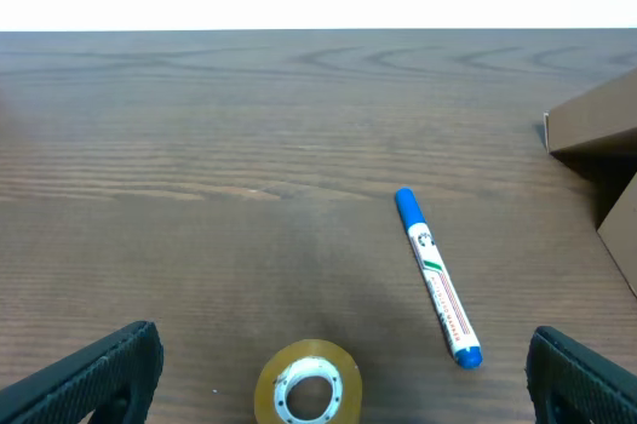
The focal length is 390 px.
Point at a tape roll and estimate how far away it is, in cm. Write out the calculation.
Location: (311, 357)
Endpoints: (258, 381), (360, 381)
Apparent size = 360 - 258 = 102 px
Physical size ≈ 5.3 cm
Depth = focal length × physical size / apparent size = 390 × 5.3 / 102 = 20.3 cm
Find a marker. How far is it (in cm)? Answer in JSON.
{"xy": [457, 328], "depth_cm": 23.0}
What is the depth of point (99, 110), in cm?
42.0
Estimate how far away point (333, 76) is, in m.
0.463
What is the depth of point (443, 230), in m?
0.300
